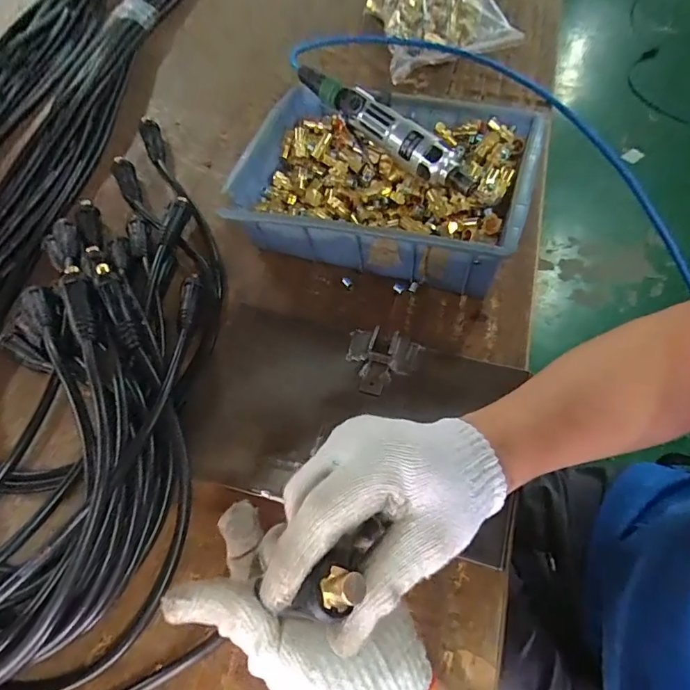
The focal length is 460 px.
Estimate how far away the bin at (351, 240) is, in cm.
50.2
